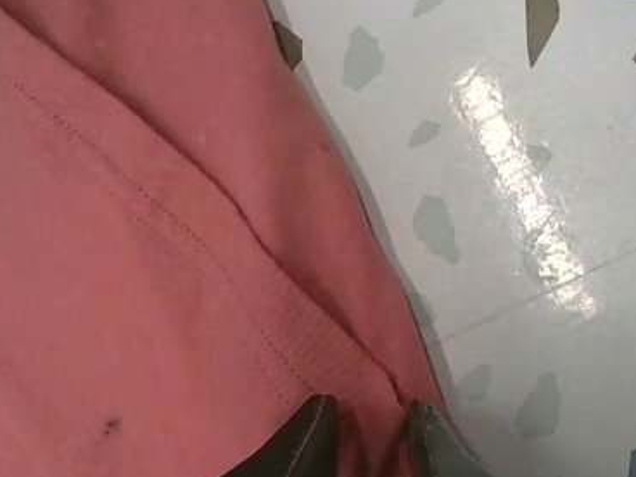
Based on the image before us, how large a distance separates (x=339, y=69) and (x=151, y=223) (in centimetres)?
6.2

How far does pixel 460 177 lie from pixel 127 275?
9.1 cm

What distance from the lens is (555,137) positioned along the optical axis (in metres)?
0.146

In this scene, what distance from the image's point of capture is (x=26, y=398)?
203mm

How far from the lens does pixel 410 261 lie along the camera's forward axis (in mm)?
162

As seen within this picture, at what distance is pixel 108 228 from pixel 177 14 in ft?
0.194

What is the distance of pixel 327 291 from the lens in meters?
0.162

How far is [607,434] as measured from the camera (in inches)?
5.36

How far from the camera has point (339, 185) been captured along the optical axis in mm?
166

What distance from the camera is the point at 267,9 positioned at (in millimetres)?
182

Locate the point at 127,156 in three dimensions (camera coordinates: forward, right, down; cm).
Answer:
(18.6, -4.9, -2.1)

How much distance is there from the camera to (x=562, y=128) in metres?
0.146

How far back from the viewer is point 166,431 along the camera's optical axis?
178 millimetres

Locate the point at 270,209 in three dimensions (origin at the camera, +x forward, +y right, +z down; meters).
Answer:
(0.169, -0.011, -0.007)

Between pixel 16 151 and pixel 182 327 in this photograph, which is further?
pixel 16 151

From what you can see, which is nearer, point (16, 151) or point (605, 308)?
point (605, 308)

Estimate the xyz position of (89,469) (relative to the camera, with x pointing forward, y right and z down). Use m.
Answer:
(0.190, -0.063, 0.064)

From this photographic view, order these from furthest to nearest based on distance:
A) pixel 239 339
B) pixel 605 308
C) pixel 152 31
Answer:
pixel 152 31
pixel 239 339
pixel 605 308

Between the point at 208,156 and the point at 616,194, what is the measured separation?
0.330ft

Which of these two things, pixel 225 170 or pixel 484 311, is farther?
pixel 225 170

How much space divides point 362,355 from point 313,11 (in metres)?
0.089

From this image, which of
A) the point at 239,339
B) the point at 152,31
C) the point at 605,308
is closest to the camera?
the point at 605,308

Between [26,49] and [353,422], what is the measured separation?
134mm
